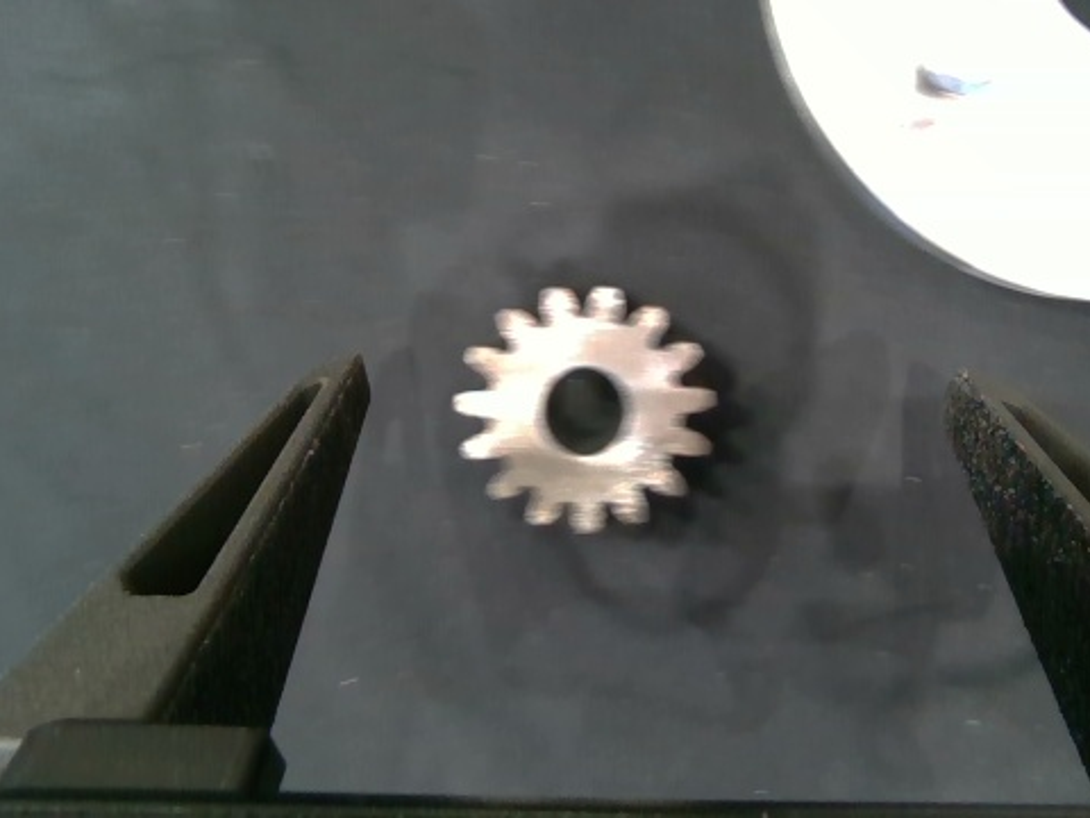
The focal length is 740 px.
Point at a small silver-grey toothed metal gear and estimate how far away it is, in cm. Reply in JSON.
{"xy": [587, 339], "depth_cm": 11.9}
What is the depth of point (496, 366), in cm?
12.2
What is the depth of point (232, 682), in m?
0.076
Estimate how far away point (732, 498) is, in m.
0.150
